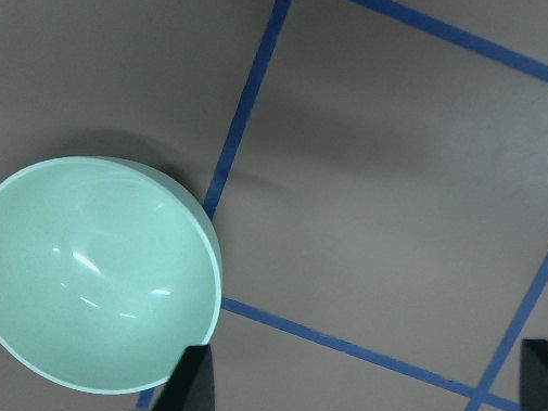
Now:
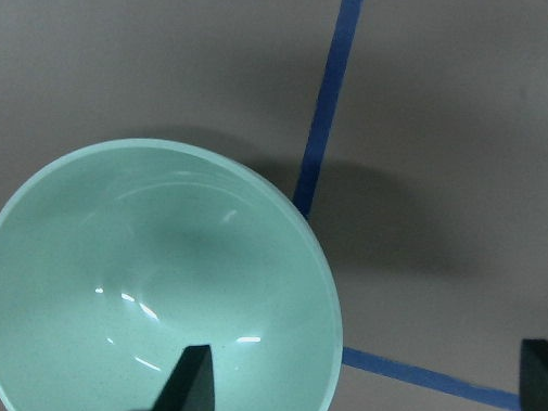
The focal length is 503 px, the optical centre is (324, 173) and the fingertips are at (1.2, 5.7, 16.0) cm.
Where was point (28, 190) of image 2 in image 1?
[9, 184]
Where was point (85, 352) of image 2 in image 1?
[42, 290]
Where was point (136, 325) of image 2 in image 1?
[81, 274]
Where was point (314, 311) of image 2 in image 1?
[204, 281]
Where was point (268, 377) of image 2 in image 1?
[172, 319]
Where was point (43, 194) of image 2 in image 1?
[18, 186]
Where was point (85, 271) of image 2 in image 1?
[45, 232]
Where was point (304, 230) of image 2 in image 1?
[200, 232]
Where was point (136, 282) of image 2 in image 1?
[83, 242]
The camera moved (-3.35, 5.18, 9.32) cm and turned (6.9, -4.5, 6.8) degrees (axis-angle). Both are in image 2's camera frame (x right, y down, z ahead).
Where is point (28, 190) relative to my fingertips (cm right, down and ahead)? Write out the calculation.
Same point in image 1: (9, 184)
Lens distortion: small
Without the rotation = (9, 184) rotated by (-6.9, 4.5, -6.8) degrees = (64, 277)
Parallax in y = 277 - 190 = 87 px
Pixels from centre = 277 - 173 = 104 px
Depth = (focal length × move down - pixels from centre × move ahead) / parallax = (503 × 5.18 - 104 × 9.32) / 87 = (2605.54 - 969.28) / 87 = 1636.26 / 87 = 18.8 cm
Right of the camera = (x - centre x) × depth / focal length = (28 - 324) × 18.8 / 503 = -11.1 cm
Down from the camera = (y - centre y) × depth / focal length = (190 - 173) × 18.8 / 503 = 0.6 cm
From the fingertips = (right, down, depth) - fingertips = (-11.1, 0.6, 18.8) - (1.2, 5.7, 16.0) = (-12.3, -5.1, 2.8) cm
Is that point where the fingertips would close? no
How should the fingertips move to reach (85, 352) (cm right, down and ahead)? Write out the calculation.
Same point in image 1: (42, 290)
Lens distortion: small
Without the rotation = (42, 290) rotated by (-6.9, 4.5, -6.8) degrees = (101, 381)
Parallax in y = 381 - 352 = 29 px
Pixels from centre = 381 - 173 = 208 px
Depth = (focal length × move down - pixels from centre × move ahead) / parallax = (503 × 5.18 - 208 × 9.32) / 29 = (2605.54 - 1938.56) / 29 = 666.98 / 29 = 23.0 cm
Right of the camera = (x - centre x) × depth / focal length = (85 - 324) × 23.0 / 503 = -10.9 cm
Down from the camera = (y - centre y) × depth / focal length = (352 - 173) × 23.0 / 503 = 8.2 cm
From the fingertips = (right, down, depth) - fingertips = (-10.9, 8.2, 23.0) - (1.2, 5.7, 16.0) = (-12.1, 2.5, 7.0) cm
Is that point where the fingertips would close? no
